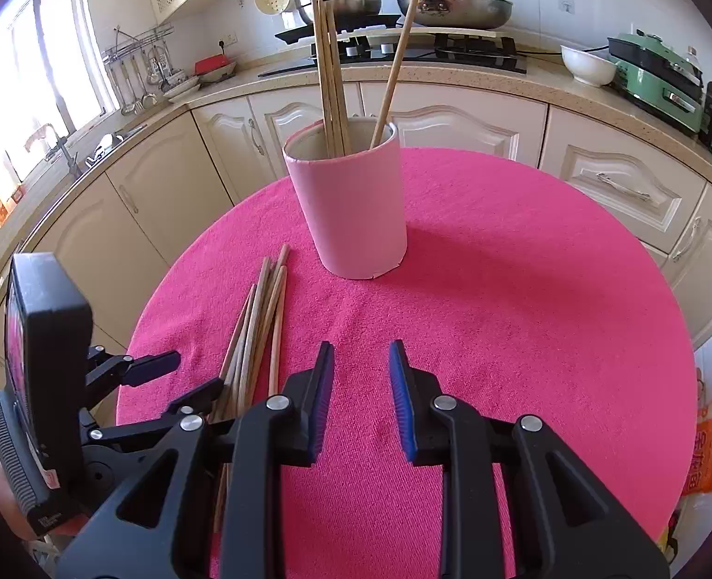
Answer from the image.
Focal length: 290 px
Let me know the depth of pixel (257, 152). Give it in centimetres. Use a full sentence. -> Pixel (257, 152) lies at roughly 87.2 centimetres from the camera.
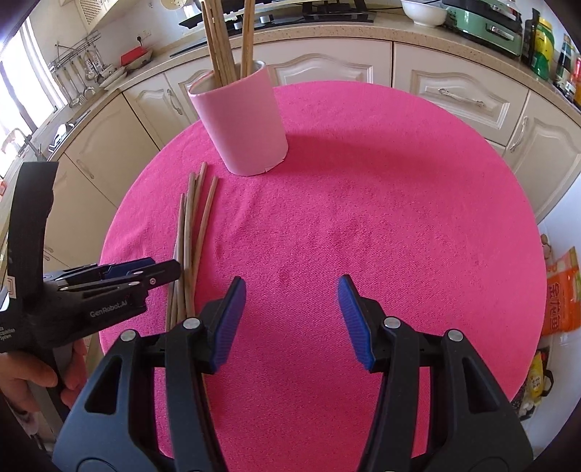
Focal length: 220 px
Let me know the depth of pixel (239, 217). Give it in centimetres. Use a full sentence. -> Pixel (239, 217) lies at roughly 21.0 centimetres from the camera.
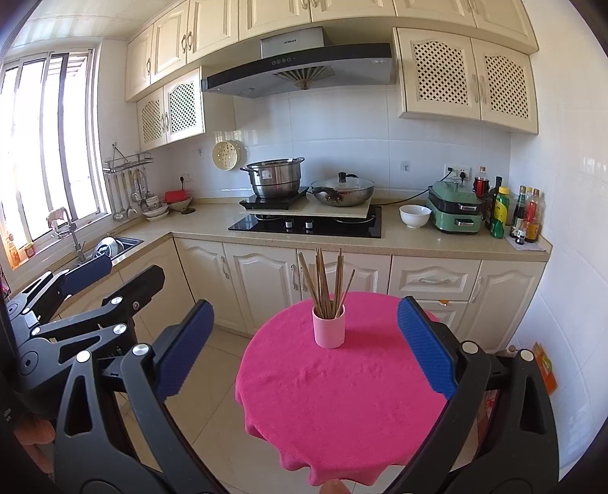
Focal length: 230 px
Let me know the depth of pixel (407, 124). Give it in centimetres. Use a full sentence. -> Pixel (407, 124) lies at roughly 113.2 centimetres from the camera.
